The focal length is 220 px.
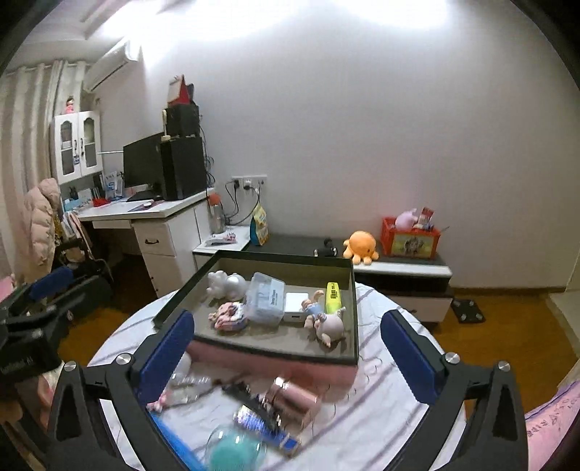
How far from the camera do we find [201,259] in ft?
4.011

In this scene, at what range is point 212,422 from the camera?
0.184 m

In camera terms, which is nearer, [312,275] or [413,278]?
[312,275]

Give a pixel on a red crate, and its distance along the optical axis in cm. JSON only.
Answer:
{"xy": [410, 241], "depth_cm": 106.7}

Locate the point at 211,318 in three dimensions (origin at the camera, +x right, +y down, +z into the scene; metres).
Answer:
(-0.116, 0.110, 0.323)

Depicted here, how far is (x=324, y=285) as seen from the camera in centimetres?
41.8

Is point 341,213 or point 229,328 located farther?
point 341,213

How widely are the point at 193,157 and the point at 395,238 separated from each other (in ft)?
4.074

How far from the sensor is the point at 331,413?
0.194m

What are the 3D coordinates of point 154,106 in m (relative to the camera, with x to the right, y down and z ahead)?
(-1.014, -1.101, 1.252)

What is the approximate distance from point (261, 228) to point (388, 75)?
3.946 ft

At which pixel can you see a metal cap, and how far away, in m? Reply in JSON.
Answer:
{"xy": [294, 399], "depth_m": 0.186}

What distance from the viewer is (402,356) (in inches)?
3.13

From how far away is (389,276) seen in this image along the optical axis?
1.024m

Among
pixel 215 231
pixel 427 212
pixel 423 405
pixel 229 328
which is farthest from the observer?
pixel 215 231

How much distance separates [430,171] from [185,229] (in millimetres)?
1448

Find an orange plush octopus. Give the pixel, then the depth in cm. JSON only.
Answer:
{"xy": [361, 246], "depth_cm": 106.8}

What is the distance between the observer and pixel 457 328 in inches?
40.25

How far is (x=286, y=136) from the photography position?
118.0cm

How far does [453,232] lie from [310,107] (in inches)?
46.71
